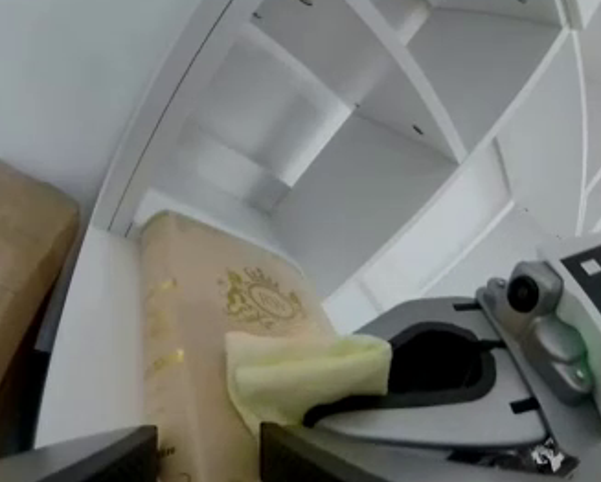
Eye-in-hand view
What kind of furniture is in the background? It is a white shelving unit with open, empty compartments.
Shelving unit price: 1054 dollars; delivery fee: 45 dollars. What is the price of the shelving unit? 1054 dollars
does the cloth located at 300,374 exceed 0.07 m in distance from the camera yes
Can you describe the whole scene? A close, wide-angle view shows a tan book-like object with a gold crest standing near white shelves. A pale yellow cloth rests against it, next to a grey and black device. Dark gripper fingers show along the bottom edge.
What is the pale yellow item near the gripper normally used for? Wiping and cleaning surfaces
